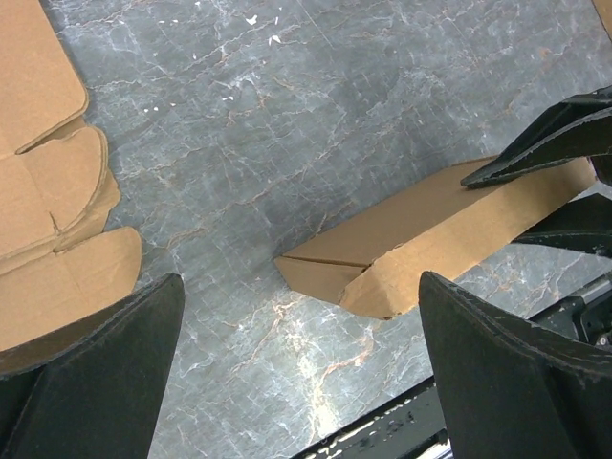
Operator: What is the distance between the camera and the paper box at (428, 234) in centimetres? Digits only.
Robot: 22.6
Operator: What is the distance between the camera and the spot at (365, 112) in centimetres? Digits only.
Robot: 38.5
Operator: What is the distance between the camera and the spot at (99, 117) in centimetres? Digits only.
Robot: 30.2
Operator: What is the distance between the camera and the spot at (535, 108) in centimetres? Digits only.
Robot: 46.7
Operator: What is the distance between the camera and the spot at (134, 354) in centimetres? Digits only.
Robot: 10.5
Operator: What is the distance between the camera and the spot at (579, 289) in centimetres? Digits only.
Robot: 45.7
